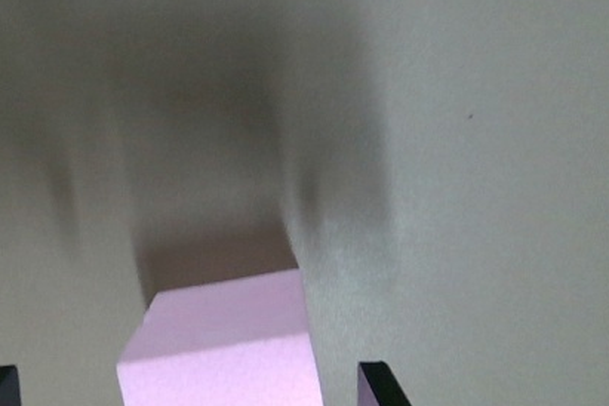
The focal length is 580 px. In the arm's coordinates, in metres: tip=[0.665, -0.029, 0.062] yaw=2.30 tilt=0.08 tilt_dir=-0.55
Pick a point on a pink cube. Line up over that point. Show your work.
Pink cube: at (225, 399)
Where the gripper would land: (194, 359)
Gap right in the picture: about 0.009 m
Gap up in the picture: about -0.012 m
Picture right, in the arm's axes = (cos(yaw), sin(yaw)) = (cos(2.30), sin(2.30)) = (-0.666, 0.746)
Picture up, in the arm's axes = (-sin(yaw), cos(yaw)) = (-0.746, -0.666)
Move = gap right * picture right + gap up * picture up = 0.009 * (-0.666, 0.746) + (-0.012) * (-0.746, -0.666) = (0.003, 0.015) m
New position = tip + move = (0.665, -0.029) + (0.003, 0.015) = (0.668, -0.014) m
Length of the move = sqrt(0.003^2 + 0.015^2) = 0.015 m
Already lined up (within 0.02 m)? 0.015 < 0.02, so yes
